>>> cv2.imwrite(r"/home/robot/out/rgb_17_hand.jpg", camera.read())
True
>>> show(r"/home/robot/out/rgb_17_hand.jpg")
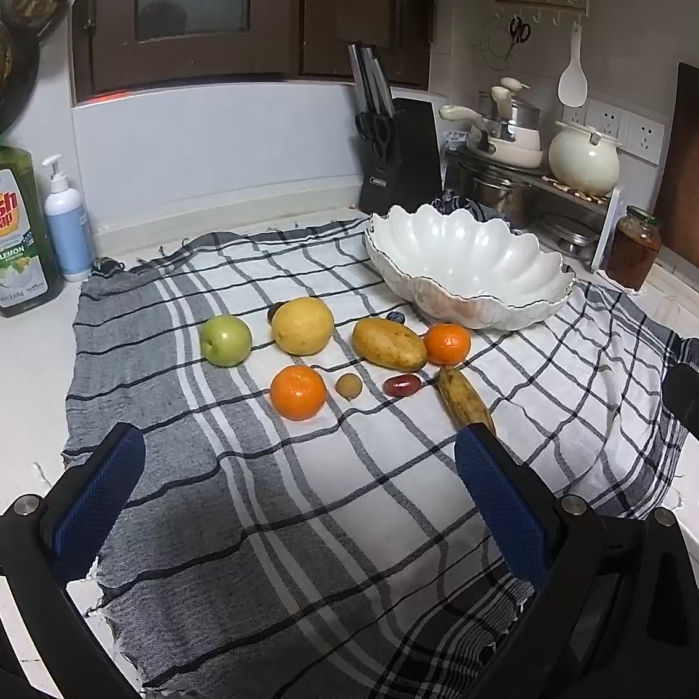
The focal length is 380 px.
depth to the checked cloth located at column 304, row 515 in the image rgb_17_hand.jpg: 234 mm
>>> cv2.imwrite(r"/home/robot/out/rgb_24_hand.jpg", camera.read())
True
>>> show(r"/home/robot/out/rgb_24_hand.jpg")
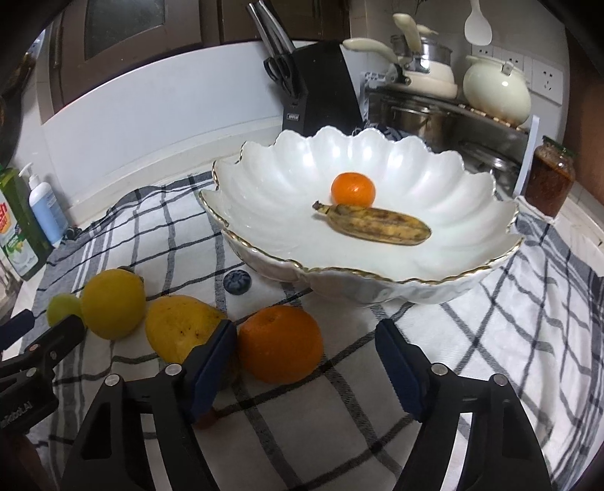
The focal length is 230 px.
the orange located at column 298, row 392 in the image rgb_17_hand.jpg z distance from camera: 292 mm
